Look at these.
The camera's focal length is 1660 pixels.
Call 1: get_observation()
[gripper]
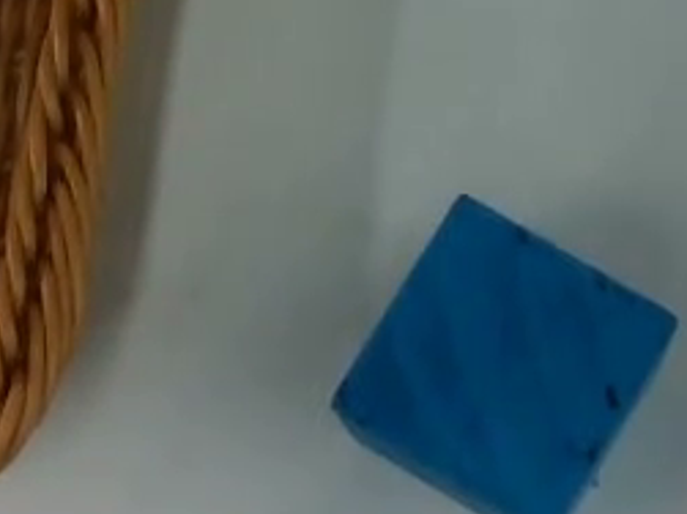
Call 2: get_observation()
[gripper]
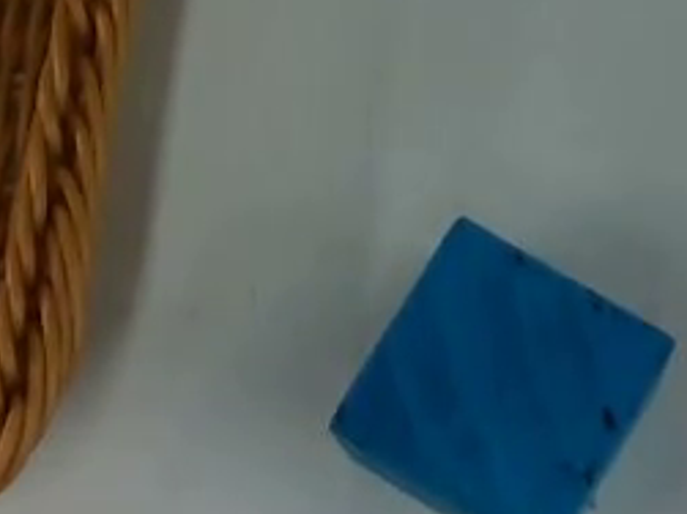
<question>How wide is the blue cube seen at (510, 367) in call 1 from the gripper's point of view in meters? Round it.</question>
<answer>0.05 metres</answer>
